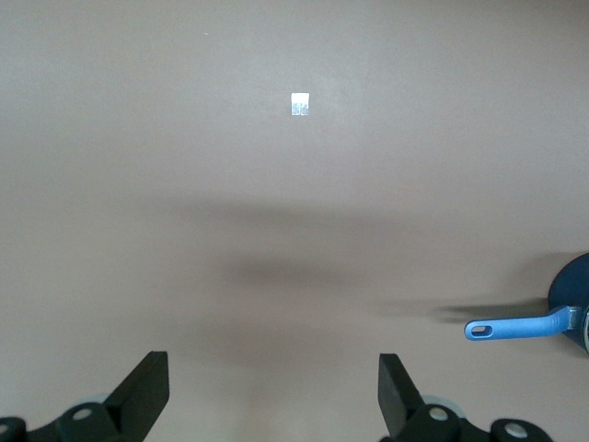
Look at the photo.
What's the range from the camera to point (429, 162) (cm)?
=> About 52.8 cm.
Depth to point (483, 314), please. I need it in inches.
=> About 22.8 in.
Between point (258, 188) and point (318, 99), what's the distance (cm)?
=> About 15.5 cm.
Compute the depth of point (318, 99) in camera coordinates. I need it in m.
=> About 0.510 m.
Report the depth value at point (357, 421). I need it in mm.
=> About 626 mm.
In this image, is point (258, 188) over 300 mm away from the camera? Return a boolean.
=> True
